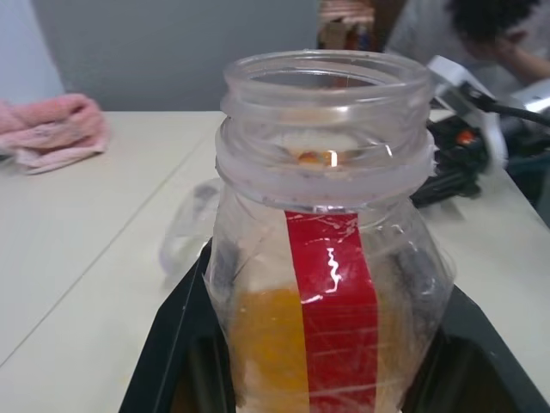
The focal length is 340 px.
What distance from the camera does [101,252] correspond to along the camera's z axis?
0.990ft

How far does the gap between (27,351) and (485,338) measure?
26.5cm

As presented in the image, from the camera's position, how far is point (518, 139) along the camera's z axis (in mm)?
278

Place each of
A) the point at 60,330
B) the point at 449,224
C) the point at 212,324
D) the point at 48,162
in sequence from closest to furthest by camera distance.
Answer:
the point at 212,324 → the point at 60,330 → the point at 449,224 → the point at 48,162

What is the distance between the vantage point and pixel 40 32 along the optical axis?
0.63 metres

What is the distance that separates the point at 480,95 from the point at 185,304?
0.917ft

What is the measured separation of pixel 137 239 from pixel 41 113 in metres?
0.25

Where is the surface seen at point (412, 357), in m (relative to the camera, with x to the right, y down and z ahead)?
(0.025, 0.027, 0.062)

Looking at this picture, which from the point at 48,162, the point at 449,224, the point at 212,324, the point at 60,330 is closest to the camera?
the point at 212,324

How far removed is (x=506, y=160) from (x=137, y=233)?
340 millimetres

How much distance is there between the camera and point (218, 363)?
0.06 m

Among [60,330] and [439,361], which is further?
[60,330]

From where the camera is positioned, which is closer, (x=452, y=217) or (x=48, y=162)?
(x=452, y=217)

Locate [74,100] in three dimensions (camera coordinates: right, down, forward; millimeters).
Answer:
(-262, -143, 436)

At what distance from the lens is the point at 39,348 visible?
8.68 inches

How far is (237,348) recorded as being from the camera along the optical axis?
0.06m

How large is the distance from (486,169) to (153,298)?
288 mm

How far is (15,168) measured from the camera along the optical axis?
46.2 centimetres

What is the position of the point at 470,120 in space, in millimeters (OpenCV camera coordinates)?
(161, -73, 276)

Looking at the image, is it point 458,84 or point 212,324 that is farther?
point 458,84

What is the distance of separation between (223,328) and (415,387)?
0.04 m

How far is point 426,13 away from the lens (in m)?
0.94

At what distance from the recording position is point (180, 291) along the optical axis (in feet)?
0.22
